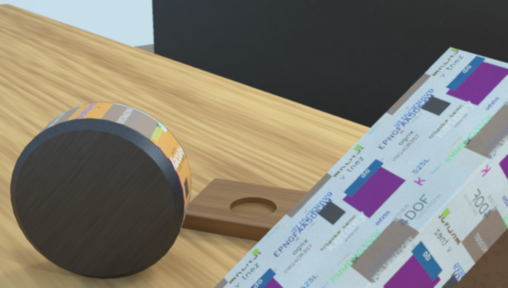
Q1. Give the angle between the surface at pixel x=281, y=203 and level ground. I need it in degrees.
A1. 0

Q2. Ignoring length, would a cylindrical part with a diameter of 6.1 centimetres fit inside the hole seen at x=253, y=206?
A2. no

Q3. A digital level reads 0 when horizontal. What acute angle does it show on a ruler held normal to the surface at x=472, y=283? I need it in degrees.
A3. 0

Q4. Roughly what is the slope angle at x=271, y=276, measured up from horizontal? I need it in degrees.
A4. 38

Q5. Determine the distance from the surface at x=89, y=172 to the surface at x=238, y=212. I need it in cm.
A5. 11.2

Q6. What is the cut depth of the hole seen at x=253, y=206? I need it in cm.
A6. 0.4

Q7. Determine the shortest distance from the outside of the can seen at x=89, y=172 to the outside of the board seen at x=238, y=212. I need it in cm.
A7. 2.8

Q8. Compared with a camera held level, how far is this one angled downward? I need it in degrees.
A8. 20

